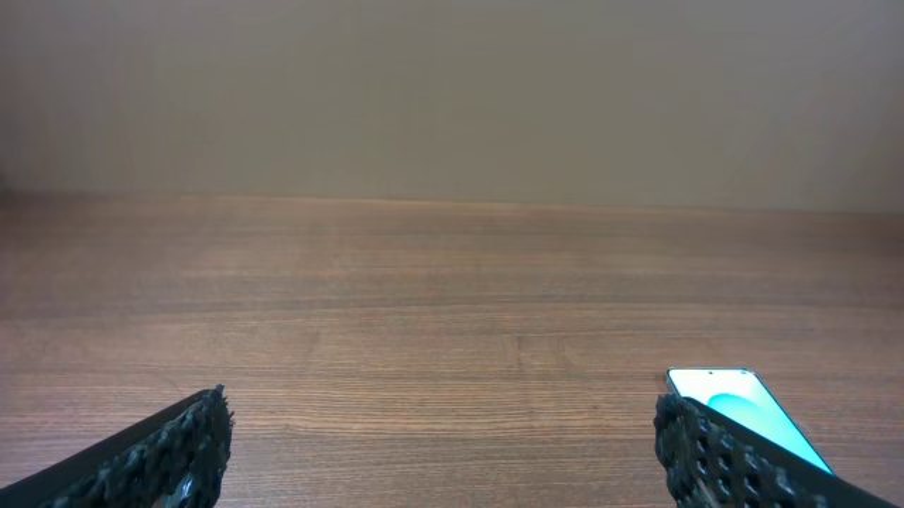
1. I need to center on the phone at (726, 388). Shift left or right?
right
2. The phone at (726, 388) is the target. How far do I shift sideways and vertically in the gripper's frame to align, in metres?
right: 0.20 m; down: 0.16 m
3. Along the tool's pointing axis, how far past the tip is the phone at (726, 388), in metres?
around 0.19 m
